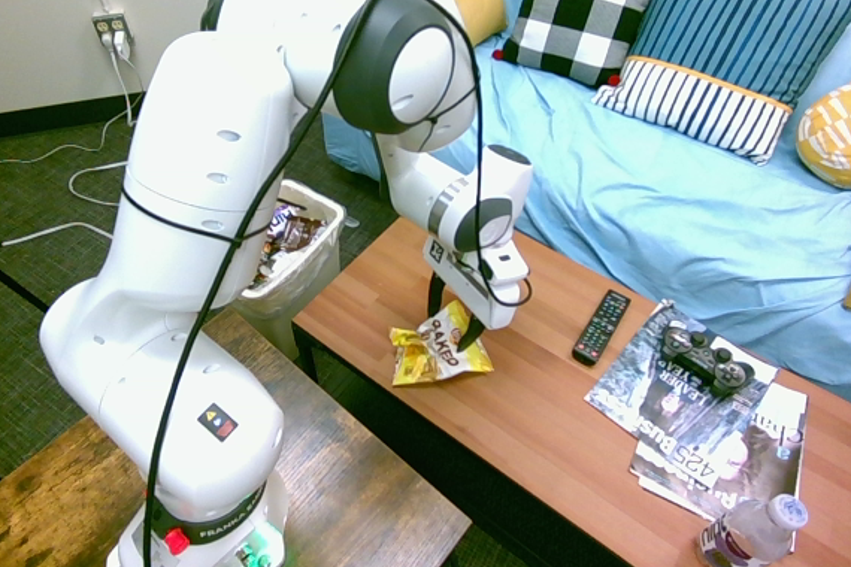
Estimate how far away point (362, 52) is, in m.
0.382
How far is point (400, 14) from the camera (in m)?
0.382
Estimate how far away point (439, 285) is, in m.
0.988
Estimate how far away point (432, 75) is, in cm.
39.6
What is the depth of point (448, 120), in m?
0.566
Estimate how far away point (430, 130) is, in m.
0.575
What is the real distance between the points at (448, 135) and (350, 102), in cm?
20.3
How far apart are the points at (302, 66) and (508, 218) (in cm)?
45.2
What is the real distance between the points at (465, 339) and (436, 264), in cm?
13.1
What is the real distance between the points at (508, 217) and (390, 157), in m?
0.183
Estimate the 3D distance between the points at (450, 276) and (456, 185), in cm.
22.5
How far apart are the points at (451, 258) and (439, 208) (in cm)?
19.7
